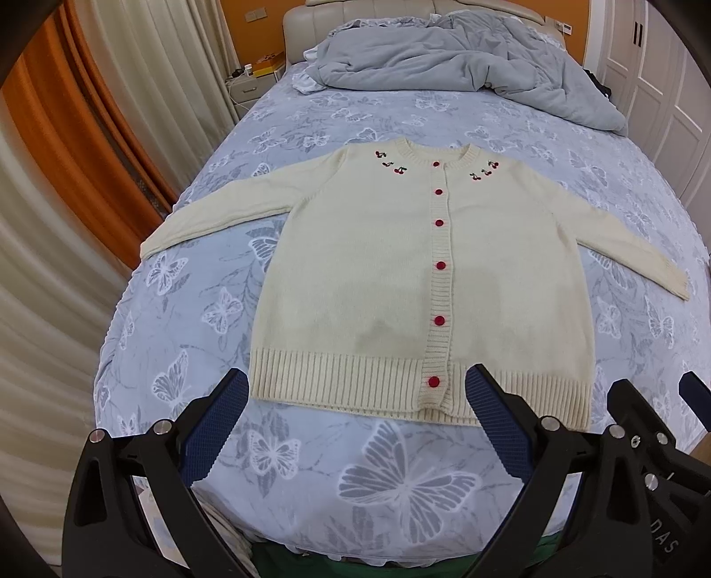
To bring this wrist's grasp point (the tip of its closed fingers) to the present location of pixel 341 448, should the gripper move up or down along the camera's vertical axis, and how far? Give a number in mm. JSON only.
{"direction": "down", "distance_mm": 140}

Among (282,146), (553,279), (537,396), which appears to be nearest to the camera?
(537,396)

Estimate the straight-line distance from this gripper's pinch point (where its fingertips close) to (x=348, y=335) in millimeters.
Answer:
203

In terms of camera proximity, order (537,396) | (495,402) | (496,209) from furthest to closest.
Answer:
(496,209), (537,396), (495,402)

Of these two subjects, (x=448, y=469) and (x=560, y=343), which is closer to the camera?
(x=448, y=469)

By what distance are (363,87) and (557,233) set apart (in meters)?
0.78

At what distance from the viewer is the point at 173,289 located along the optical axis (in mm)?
401

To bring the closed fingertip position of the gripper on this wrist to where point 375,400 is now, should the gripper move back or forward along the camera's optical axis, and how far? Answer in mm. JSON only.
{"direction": "forward", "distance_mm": 157}

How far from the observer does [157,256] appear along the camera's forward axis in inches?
17.83

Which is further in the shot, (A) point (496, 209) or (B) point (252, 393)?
(A) point (496, 209)

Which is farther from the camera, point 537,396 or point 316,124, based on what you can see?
point 316,124

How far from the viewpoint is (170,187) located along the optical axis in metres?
1.02

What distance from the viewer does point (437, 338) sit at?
310 millimetres

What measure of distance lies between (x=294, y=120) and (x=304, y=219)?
1.495 ft

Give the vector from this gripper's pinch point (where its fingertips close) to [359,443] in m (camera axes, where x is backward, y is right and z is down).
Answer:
(-0.134, 0.006, 0.134)

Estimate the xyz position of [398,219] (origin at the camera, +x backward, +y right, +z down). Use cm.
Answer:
(-42.3, 7.0, -11.1)

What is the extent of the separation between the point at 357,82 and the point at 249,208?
2.172 feet

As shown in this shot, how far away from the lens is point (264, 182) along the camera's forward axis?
514 millimetres

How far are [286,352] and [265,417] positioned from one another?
0.281 feet

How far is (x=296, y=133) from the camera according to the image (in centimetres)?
62.8

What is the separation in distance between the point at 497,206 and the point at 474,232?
9.0 centimetres

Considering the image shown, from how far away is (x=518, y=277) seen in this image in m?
0.34

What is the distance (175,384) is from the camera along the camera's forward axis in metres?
0.31

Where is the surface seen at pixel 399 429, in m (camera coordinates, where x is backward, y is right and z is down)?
(-0.268, 0.049, 0.153)

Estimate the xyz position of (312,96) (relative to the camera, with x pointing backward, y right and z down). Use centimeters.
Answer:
(-79.2, -15.2, -68.8)

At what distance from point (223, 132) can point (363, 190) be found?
5.219 ft

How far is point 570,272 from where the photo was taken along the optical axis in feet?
1.10
